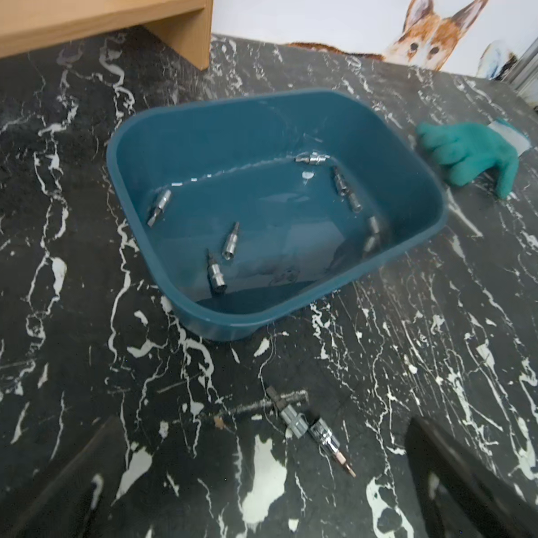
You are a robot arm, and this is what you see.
the teal glove at x=469, y=146 lateral offset from jaws (m; positive means right) = +0.268
remaining stroke from the jaw tips to the teal glove at x=469, y=146 (m) = 0.357
Up/down (gripper camera) from the gripper axis to the teal glove at x=469, y=146 = up
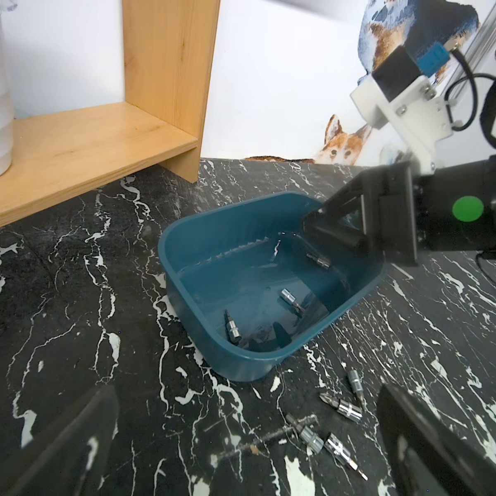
the teal storage box at x=234, y=252 lateral offset from jaws (m; positive means right) = -0.019
remaining stroke from the jaw tips to the teal storage box at x=234, y=252 (m) = 0.253
